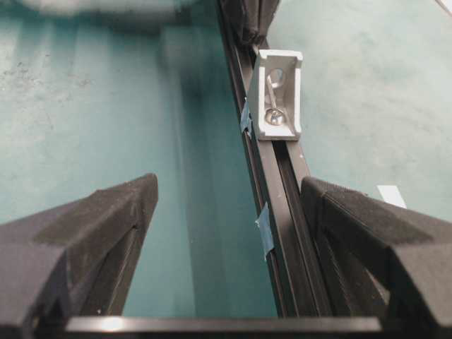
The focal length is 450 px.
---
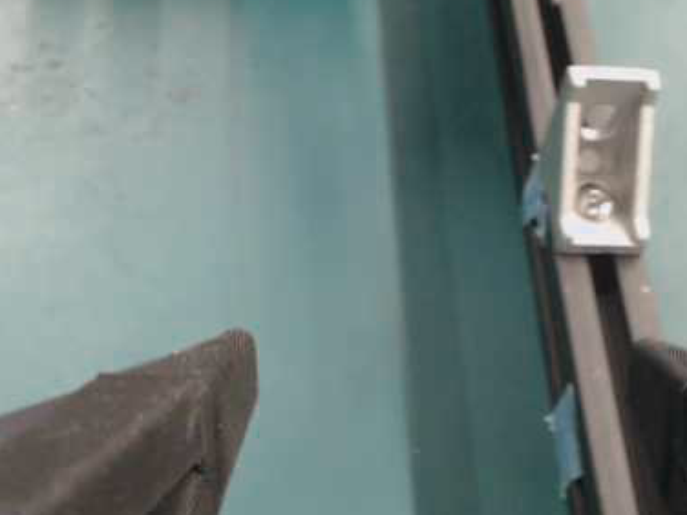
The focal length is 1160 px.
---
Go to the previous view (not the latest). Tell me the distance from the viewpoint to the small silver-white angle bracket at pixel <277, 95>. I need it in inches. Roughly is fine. ~8 inches
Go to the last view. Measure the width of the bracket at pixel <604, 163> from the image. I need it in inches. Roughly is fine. ~1 inch
